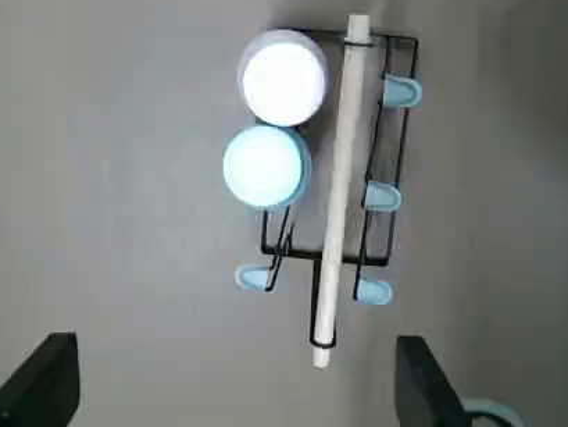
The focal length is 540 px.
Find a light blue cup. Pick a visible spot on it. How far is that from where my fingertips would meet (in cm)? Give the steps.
Where the fingertips would meet: at (240, 342), depth ≈ 15.6 cm
Light blue cup: at (268, 160), depth ≈ 38.0 cm
Ahead = object depth - fingertip depth = 38.0 - 15.6 = 22.4 cm
Right of the fingertips ≈ 0.8 cm
Down from the fingertips ≈ -5.6 cm
Total distance = √(ahead² + right² + down²) = √(22.4² + 0.8² + (-5.6)²) = 23.1 cm
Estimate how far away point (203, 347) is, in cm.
60.0
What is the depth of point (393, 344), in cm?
57.9
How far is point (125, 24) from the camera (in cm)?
52.4
